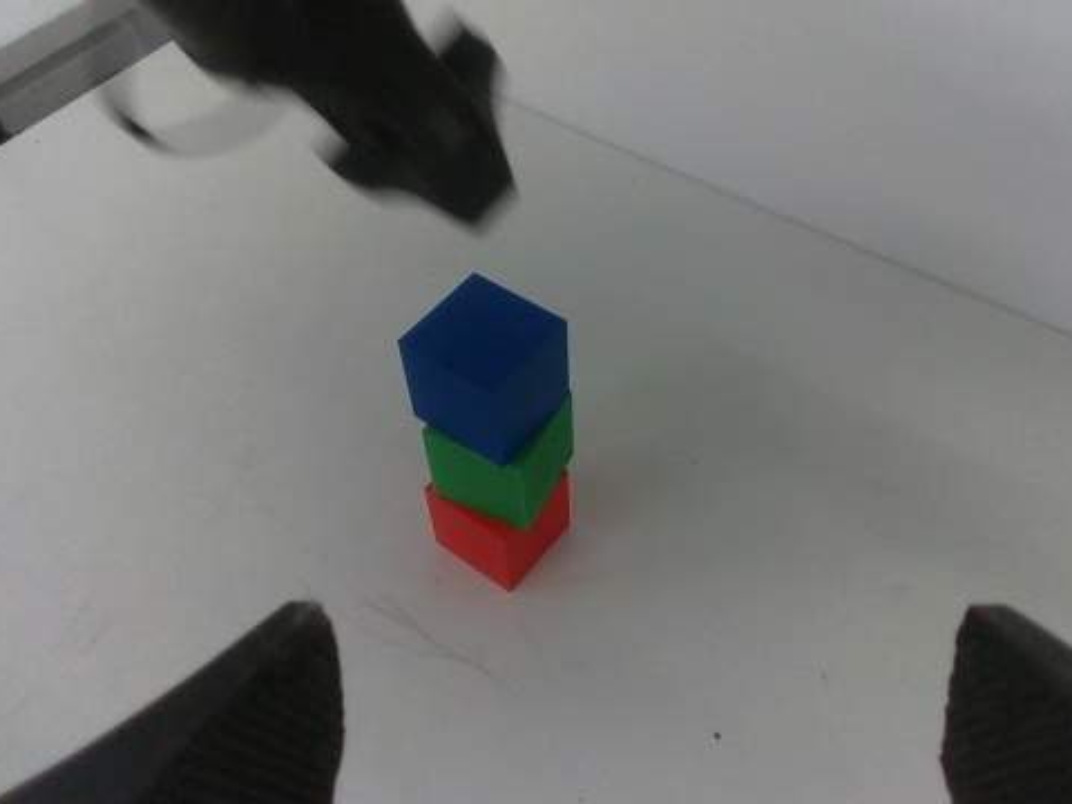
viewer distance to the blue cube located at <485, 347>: 40.4 cm.
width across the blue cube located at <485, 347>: 6.7 cm.
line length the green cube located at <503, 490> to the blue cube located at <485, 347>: 7.4 cm.
